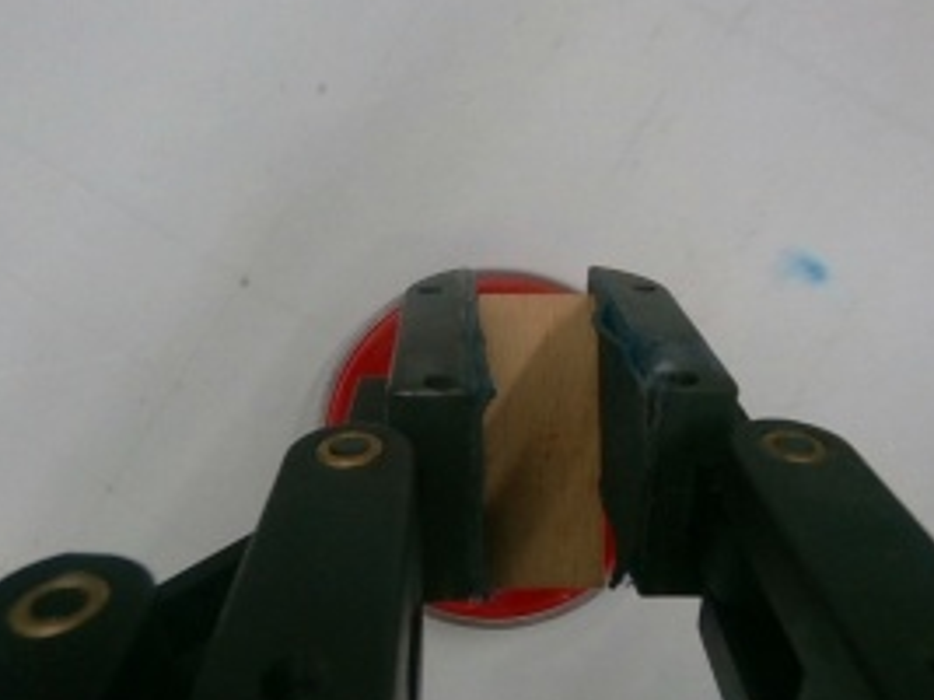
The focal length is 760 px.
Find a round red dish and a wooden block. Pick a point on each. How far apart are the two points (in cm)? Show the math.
Round red dish: at (369, 358), depth ≈ 17.1 cm
Wooden block: at (543, 509), depth ≈ 9.2 cm
Difference across the image ≈ 4.0 cm
Depth difference = 17.1 − 9.2 = 7.9 cm
Total distance = √(difference across the image² + depth difference²) = √(4.0² + 7.9²) = 8.9 cm
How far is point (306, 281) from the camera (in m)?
0.188
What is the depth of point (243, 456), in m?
0.184
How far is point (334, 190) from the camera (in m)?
0.191
